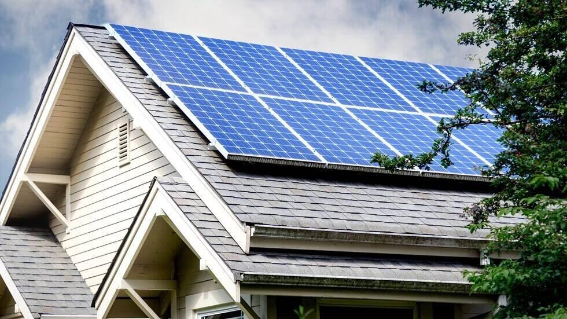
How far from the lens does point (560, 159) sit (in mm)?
10125

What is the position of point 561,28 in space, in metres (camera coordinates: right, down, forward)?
(3.05, -1.44, 10.85)

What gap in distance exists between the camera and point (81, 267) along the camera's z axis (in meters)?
17.6

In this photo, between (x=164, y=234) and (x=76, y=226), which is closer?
(x=164, y=234)

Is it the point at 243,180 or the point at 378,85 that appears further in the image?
the point at 378,85

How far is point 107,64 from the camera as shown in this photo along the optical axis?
16281 millimetres

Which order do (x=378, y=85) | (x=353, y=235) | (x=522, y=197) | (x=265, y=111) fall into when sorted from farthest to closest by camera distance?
(x=378, y=85) > (x=265, y=111) > (x=353, y=235) > (x=522, y=197)

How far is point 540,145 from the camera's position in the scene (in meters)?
10.7

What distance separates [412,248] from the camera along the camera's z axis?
1341cm

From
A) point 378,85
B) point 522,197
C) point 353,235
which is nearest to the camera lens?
point 522,197

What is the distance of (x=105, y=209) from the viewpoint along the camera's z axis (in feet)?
56.3

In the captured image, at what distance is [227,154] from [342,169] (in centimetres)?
190

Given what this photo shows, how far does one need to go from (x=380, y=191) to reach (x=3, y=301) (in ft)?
25.9

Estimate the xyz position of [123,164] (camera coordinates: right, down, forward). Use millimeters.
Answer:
(-2713, 88, 16797)

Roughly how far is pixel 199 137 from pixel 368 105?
3850 mm

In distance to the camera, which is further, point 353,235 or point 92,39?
point 92,39

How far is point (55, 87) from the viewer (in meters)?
17.5

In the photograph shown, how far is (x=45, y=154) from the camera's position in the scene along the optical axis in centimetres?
1836

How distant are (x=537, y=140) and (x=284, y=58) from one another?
8.39 m

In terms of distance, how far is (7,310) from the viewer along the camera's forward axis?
18266 millimetres

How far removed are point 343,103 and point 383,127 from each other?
96 cm

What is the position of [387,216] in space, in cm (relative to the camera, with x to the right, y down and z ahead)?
(144, 79, 1374)

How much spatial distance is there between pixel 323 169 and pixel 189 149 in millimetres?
1986
